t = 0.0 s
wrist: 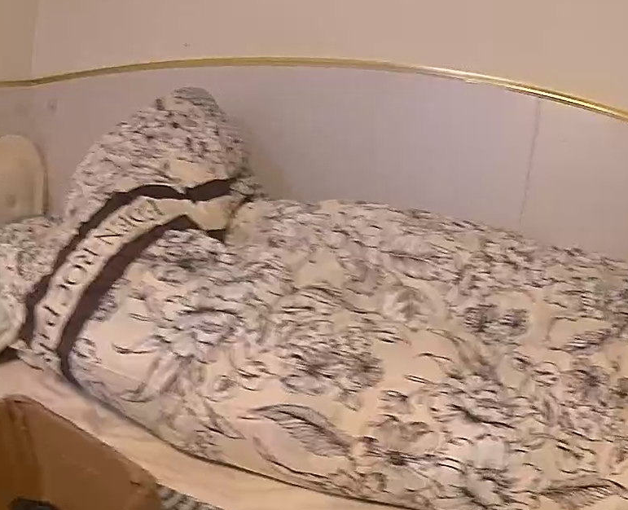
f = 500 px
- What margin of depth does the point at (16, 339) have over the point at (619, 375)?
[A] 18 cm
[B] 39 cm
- A
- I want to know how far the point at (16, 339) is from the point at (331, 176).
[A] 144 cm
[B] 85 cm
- B
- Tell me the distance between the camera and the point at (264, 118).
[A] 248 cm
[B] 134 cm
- B
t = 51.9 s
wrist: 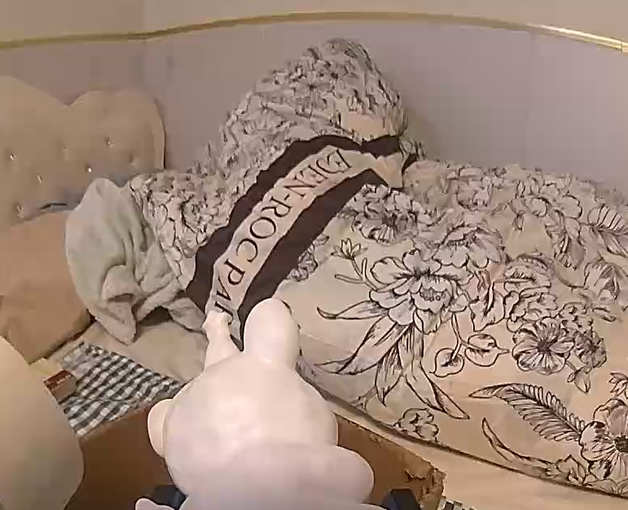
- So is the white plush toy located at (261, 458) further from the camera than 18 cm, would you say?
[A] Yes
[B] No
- B
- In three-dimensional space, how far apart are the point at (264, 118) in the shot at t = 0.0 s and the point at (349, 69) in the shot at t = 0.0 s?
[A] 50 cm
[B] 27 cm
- B
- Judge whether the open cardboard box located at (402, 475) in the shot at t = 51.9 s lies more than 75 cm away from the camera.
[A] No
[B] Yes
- A
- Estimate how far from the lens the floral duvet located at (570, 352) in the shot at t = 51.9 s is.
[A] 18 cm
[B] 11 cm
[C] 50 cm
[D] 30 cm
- C
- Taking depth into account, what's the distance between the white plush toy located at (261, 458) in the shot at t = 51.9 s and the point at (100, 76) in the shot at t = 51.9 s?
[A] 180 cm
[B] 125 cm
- A
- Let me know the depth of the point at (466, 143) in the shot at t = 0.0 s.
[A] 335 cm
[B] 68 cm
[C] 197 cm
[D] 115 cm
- D
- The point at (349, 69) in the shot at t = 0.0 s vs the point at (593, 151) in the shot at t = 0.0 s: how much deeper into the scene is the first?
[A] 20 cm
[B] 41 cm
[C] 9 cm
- A
